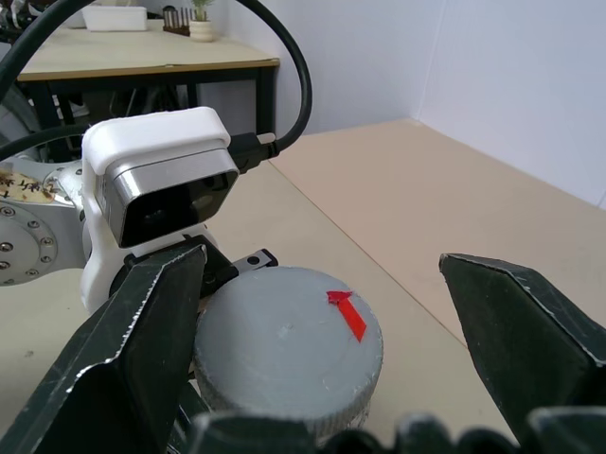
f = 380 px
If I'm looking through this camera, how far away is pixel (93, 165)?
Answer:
11.3 centimeters.
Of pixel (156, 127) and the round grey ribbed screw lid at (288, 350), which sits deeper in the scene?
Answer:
Pixel (156, 127).
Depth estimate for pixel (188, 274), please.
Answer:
8.7 centimeters.
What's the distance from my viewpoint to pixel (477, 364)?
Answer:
8.4 centimeters.
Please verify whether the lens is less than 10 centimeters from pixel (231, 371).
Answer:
Yes.
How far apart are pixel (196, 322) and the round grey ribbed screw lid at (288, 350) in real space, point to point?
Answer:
2.5 centimeters.
